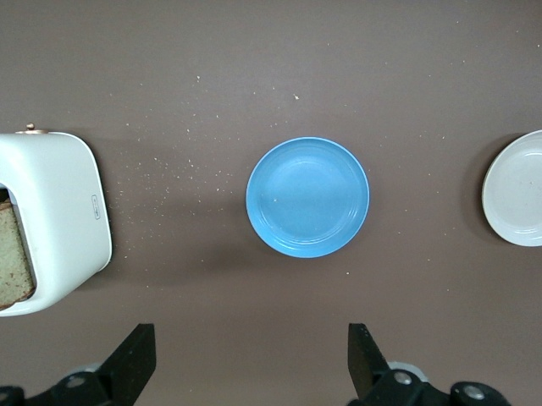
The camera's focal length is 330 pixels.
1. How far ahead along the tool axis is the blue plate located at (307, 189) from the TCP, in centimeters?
38.3 cm ahead.
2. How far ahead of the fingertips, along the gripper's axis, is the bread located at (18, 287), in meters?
About 0.207 m along the axis.
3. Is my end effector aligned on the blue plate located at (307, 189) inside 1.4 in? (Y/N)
N
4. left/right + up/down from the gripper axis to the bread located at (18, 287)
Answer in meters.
You'd move 0.285 m to the left and 0.049 m down.
